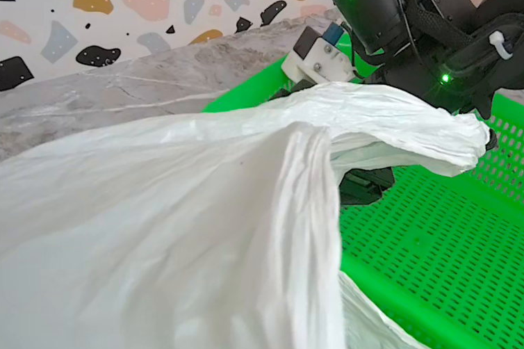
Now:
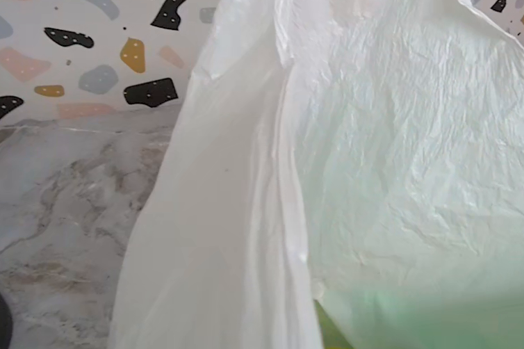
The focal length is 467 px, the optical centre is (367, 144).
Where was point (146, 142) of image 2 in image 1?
[2, 127]
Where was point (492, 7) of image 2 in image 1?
out of view
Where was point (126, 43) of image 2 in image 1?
out of view
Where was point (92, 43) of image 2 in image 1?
out of view
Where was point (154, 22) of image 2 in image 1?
out of view
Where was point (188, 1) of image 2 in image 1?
out of view
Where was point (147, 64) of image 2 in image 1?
out of view
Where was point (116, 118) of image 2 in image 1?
out of view
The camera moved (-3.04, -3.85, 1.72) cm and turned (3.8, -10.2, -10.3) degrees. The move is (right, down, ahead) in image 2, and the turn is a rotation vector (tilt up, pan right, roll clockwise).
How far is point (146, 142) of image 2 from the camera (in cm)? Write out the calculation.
Same point in image 1: (2, 127)
Lens distortion: small
Without the rotation = (2, 127) rotated by (-3.8, 10.2, 10.3) degrees = (126, 107)
Shift in y = 107 − 142 = -35 px
Pixels from centre = 107 − 144 = -37 px
Depth = (focal length × move down − pixels from centre × move ahead) ÷ shift = (467 × (-3.85) − (-37) × 1.72) ÷ (-35) = (-1797.95 − (-63.64)) ÷ (-35) = -1734.31 ÷ (-35) = 49.6 cm
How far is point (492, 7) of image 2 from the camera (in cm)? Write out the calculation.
Same point in image 1: out of view, so can't triangulate
Depth by eye ≈ 73.5 cm
